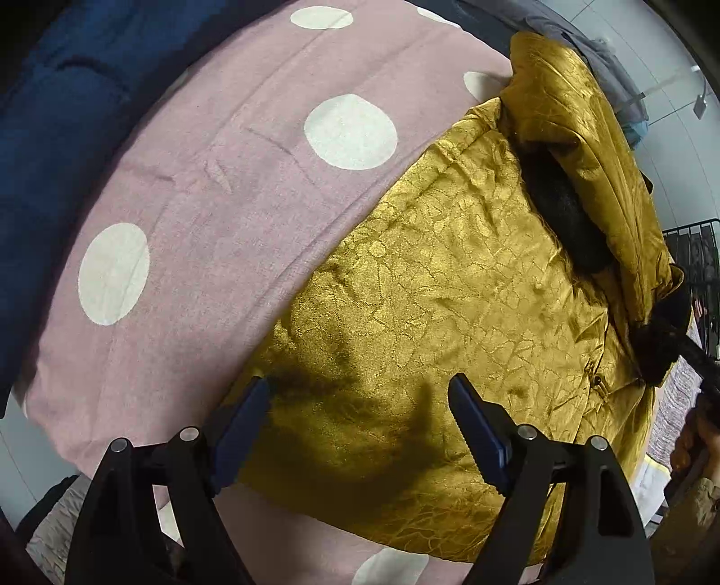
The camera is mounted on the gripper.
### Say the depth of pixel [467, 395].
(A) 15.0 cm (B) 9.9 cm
B

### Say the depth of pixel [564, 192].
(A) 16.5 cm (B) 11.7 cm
A

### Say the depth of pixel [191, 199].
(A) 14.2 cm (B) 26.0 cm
A

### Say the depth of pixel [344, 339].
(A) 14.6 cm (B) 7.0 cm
A

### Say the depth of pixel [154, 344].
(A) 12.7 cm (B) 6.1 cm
A

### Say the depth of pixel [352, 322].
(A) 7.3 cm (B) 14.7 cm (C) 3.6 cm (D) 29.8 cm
B

